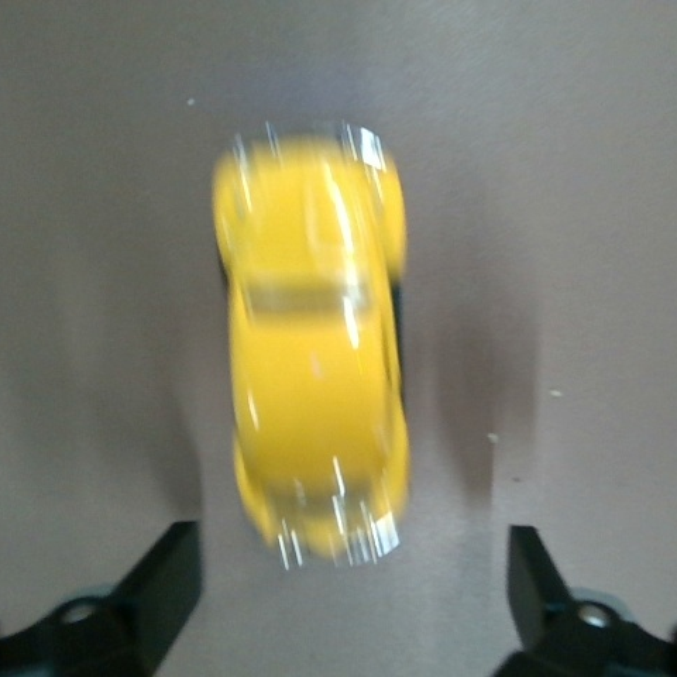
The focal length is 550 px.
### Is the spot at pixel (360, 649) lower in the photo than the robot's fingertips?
Yes.

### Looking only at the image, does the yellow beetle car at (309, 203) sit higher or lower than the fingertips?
Higher.

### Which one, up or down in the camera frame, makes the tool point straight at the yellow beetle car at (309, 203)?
Up.

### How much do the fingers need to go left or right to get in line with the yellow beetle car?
Left: 0.3 inches.

